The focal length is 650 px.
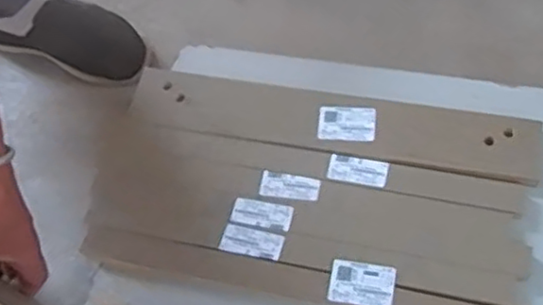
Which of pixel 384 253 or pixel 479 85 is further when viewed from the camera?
pixel 479 85

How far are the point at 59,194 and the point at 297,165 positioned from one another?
335 millimetres

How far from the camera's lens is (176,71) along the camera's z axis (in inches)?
29.80

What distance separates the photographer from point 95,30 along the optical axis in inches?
36.30

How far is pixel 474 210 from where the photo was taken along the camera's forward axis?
624 millimetres

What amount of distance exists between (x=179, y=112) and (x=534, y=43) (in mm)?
479

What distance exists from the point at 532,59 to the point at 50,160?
0.641 m

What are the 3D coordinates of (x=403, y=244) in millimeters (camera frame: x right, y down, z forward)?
(128, 89, 622)

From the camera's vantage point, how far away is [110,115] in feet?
2.912

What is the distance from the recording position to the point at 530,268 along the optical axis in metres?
0.598

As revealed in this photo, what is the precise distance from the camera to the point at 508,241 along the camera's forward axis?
60.9 cm

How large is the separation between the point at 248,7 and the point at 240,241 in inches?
16.02

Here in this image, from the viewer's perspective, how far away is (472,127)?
2.178ft

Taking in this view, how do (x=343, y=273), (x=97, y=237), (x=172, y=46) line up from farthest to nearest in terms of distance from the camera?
1. (x=172, y=46)
2. (x=97, y=237)
3. (x=343, y=273)

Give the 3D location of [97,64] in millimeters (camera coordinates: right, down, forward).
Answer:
(-231, -118, 909)

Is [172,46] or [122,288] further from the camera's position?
[172,46]

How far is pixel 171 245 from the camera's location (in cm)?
66.4

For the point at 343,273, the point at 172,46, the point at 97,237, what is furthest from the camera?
the point at 172,46

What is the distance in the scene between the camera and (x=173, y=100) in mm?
735

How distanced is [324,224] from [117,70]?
16.06 inches

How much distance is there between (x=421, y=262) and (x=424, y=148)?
0.122m

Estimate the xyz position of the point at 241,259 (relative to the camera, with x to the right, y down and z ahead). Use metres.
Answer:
(-0.028, 0.104, 0.644)

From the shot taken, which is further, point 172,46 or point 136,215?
point 172,46
